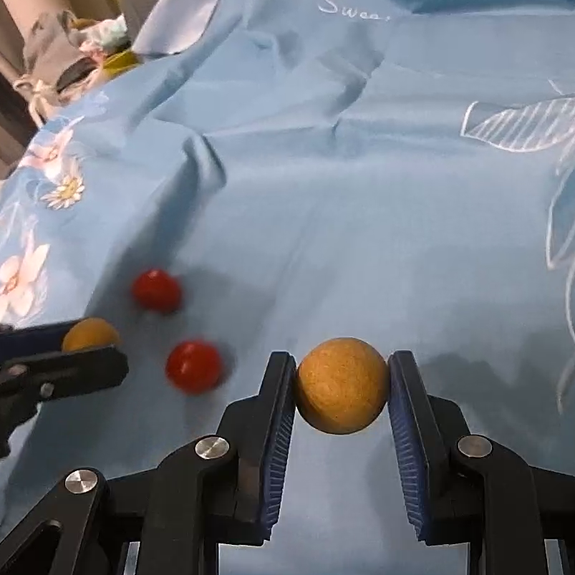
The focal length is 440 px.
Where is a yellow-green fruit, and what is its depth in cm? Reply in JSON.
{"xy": [341, 378], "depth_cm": 10.6}
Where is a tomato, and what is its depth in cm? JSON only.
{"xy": [194, 365], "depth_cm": 19.8}
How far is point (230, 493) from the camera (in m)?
0.069
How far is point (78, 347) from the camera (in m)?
0.158
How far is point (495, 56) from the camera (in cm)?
35.0
